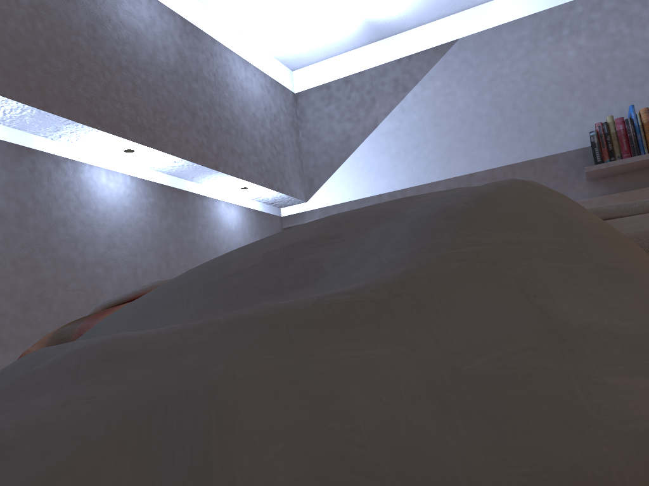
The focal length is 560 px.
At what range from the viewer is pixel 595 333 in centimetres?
26

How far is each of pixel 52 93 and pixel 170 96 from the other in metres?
0.73

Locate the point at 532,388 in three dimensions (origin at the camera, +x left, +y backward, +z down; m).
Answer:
(-0.09, -0.24, 0.06)

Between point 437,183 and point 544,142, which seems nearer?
point 544,142

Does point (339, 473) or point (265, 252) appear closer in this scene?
point (339, 473)

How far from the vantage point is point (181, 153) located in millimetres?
2842

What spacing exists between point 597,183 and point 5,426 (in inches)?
135

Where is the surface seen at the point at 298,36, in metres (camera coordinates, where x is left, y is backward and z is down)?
(0.17, -3.72, -1.37)

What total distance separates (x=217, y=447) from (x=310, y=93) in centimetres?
406

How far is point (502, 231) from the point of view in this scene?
0.32m

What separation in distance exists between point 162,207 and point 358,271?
279 centimetres

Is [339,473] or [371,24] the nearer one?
[339,473]

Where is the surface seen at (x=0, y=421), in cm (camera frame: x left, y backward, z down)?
(13, -23, 7)

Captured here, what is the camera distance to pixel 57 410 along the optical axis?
0.23 metres

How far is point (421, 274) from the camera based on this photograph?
11.2 inches

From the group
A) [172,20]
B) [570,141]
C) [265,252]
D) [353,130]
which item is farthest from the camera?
[353,130]

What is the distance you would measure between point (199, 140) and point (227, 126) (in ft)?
1.05

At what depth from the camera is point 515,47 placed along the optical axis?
3467 millimetres

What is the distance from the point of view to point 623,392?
0.78ft

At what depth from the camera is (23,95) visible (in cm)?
207

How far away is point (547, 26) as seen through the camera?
3.40 metres

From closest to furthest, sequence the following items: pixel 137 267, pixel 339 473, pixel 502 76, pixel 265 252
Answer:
1. pixel 339 473
2. pixel 265 252
3. pixel 137 267
4. pixel 502 76

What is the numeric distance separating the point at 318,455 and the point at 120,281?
2595mm
